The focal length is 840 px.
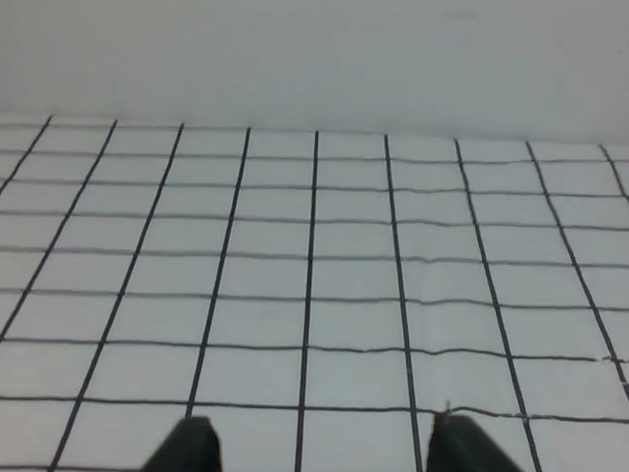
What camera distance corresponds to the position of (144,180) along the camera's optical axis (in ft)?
1.731

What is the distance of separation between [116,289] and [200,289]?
0.043m

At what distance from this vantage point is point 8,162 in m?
0.543

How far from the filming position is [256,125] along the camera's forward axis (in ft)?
1.955

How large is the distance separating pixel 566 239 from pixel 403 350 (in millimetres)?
142

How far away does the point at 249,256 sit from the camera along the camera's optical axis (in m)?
0.457

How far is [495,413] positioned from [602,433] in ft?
0.143

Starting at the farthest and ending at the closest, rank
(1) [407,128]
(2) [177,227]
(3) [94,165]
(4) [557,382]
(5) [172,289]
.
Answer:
1. (1) [407,128]
2. (3) [94,165]
3. (2) [177,227]
4. (5) [172,289]
5. (4) [557,382]

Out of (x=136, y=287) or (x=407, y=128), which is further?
(x=407, y=128)

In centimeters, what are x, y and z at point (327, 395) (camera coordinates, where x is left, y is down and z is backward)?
(-0.5, 7.0, -36.5)

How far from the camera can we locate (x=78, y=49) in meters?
0.577

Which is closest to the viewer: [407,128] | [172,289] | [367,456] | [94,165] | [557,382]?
[367,456]

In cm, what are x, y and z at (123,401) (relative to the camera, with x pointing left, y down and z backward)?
(8.2, 7.1, -35.9)

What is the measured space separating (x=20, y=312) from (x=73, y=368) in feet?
0.176

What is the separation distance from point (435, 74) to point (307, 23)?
0.091 metres

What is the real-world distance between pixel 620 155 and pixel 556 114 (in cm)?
5.0

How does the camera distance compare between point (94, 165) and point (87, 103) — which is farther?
point (87, 103)

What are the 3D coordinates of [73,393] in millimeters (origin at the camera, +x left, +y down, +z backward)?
(105, 68, -363)

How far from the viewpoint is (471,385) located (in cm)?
37.2

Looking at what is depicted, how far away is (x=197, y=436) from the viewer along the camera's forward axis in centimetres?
10.6

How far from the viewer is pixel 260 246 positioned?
466 mm

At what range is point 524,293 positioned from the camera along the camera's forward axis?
43.2 centimetres
